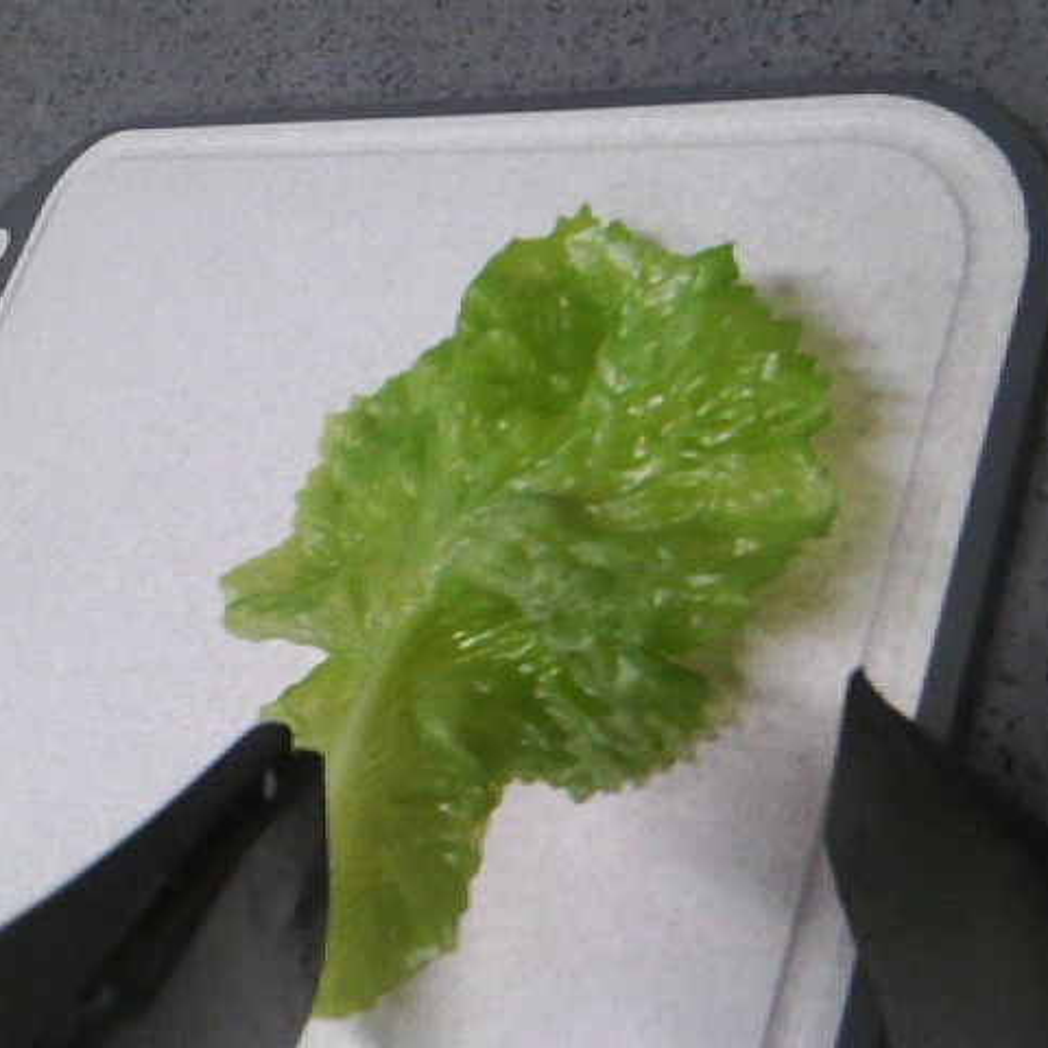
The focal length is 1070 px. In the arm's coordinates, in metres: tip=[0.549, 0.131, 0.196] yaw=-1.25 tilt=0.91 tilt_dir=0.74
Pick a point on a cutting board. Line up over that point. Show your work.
Cutting board: pixel (219, 282)
Spot straight below the gripper: (779, 864)
Gap right in the picture ≈ -0.137 m
Gap up in the picture ≈ 0.159 m
Picture right, in the arm's axes = (cos(yaw), sin(yaw)) = (cos(-1.25), sin(-1.25)) = (0.315, -0.949)
Picture up, in the arm's axes = (-sin(yaw), cos(yaw)) = (0.949, 0.315)
Move = gap right · picture right + gap up · picture up = -0.137 · (0.315, -0.949) + 0.159 · (0.949, 0.315) = (0.108, 0.180) m
Goal = tip + move = (0.549, 0.131) + (0.108, 0.180) = (0.657, 0.311) m
Length of the move = √(0.108² + 0.180²) = 0.210 m
Lined up before the move (within 0.02 m)? 0.210 ≥ 0.02, so no
